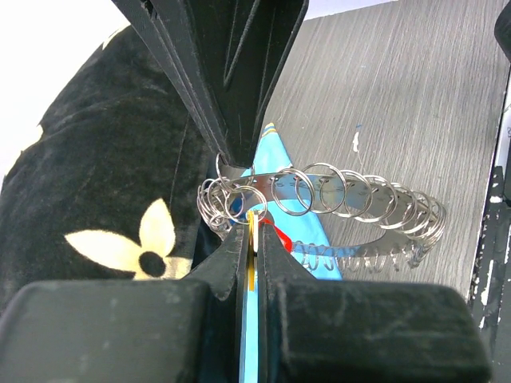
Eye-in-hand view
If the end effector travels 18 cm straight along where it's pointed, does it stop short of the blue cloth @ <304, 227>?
Nope.
